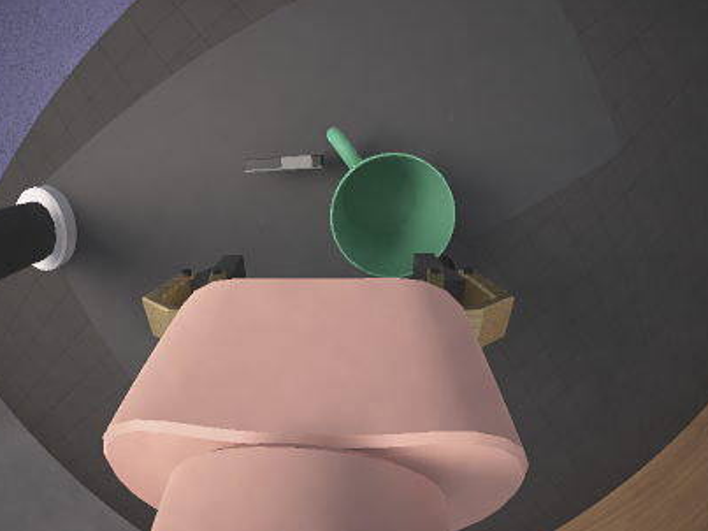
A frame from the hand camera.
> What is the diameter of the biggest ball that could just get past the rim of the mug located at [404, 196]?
roughly 0.074 meters
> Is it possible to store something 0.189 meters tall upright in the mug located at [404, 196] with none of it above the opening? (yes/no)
no
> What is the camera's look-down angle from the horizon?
roughly 72 degrees
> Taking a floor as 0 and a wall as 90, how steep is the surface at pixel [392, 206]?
roughly 0 degrees
